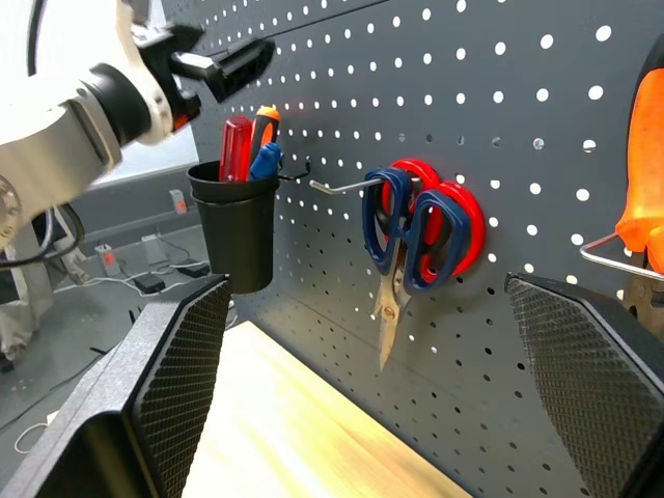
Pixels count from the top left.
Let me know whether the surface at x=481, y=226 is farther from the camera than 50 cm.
no

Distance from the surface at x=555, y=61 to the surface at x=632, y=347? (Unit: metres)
about 0.167 m

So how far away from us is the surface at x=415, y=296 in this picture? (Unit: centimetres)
about 31.7 cm

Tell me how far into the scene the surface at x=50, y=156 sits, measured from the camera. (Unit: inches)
about 8.6 in

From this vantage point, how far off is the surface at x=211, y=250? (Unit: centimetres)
about 39.0 cm

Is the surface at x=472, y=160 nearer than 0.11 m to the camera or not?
no

